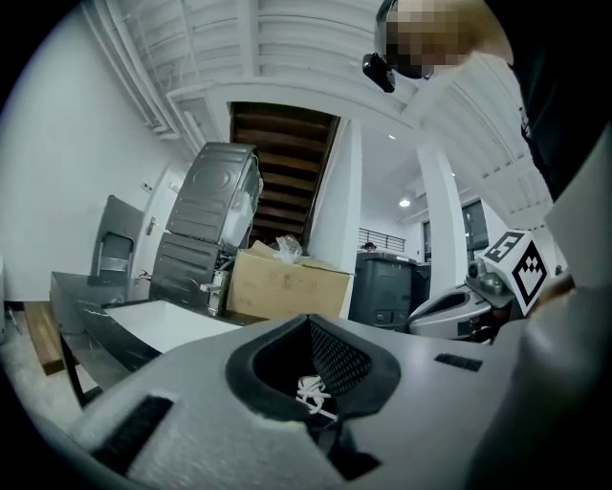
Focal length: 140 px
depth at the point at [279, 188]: 2.07 m
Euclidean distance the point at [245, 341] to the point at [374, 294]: 1.11 m
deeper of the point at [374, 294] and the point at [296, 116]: the point at [296, 116]
